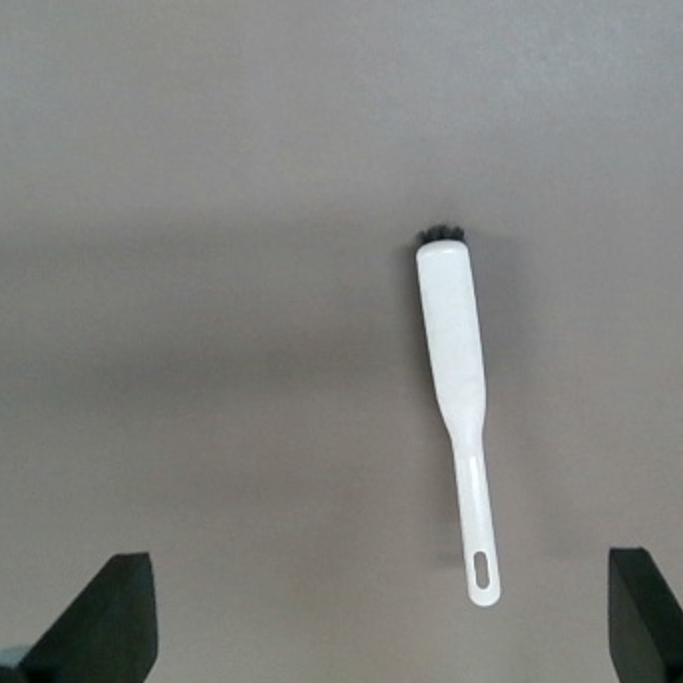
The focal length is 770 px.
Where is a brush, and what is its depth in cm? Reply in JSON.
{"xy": [443, 261], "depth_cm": 56.7}
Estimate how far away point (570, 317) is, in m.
0.617
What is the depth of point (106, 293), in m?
0.613
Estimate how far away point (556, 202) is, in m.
0.596
